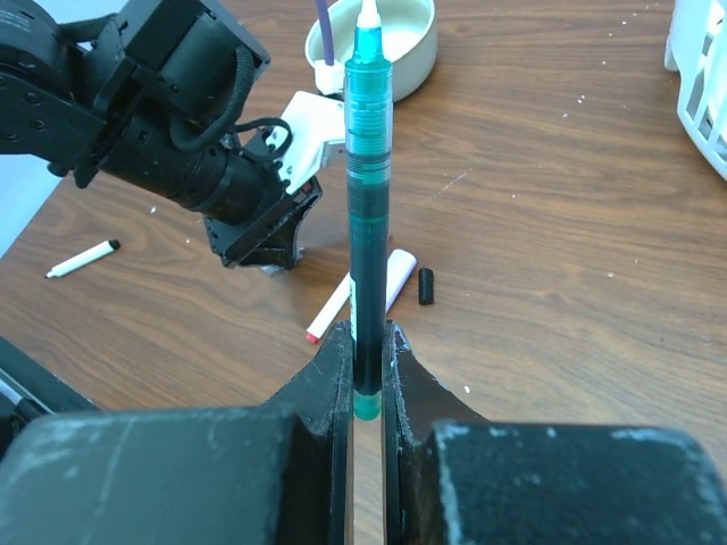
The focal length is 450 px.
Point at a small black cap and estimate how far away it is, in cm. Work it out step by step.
Pixel: (425, 273)
Edges: (425, 268), (425, 304)
Span in the image = 304 - 268 = 36 px
Actual span: about 3.2 cm
Depth = focal length * actual span / span in the image = 450 * 3.2 / 36 = 40.0 cm
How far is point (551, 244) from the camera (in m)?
0.363
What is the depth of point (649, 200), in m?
0.352
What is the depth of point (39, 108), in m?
0.213
